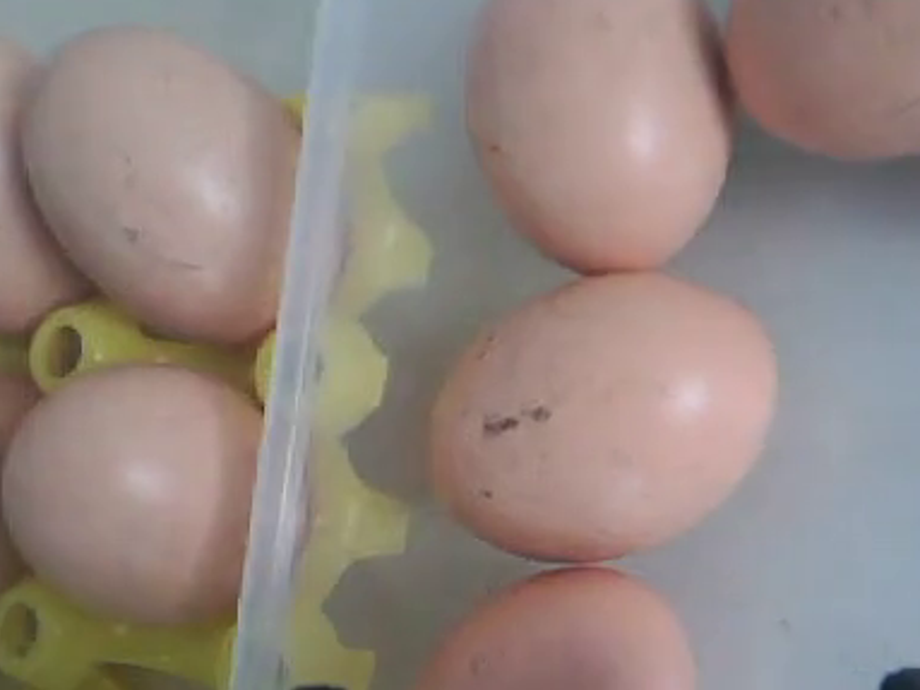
To grasp the brown egg at pixel (162, 157), the gripper must open about 3.9 cm.
From where the picture was taken, the brown egg at pixel (162, 157) is about 17.9 cm away.
